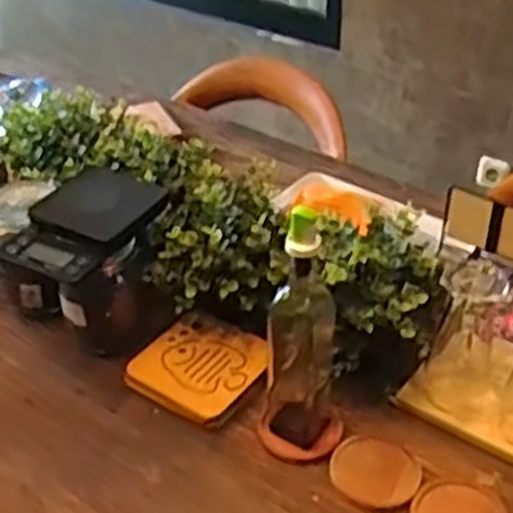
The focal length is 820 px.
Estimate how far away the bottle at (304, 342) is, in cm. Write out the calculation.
Edge pixels: (308, 207), (298, 448)
Actual size ≈ 25.7 cm
Size in pixels = √((308 - 298)² + (448 - 207)²) = 241 px
Depth = focal length × actual size / size in pixels = 820 × 25.7 / 241 = 87.4 cm
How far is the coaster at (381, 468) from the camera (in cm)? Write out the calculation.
Edge pixels: (328, 472), (422, 472)
Actual size ≈ 10.5 cm
Size in pixels = 422 - 328 = 94 px
Depth = focal length × actual size / size in pixels = 820 × 10.5 / 94 = 91.6 cm
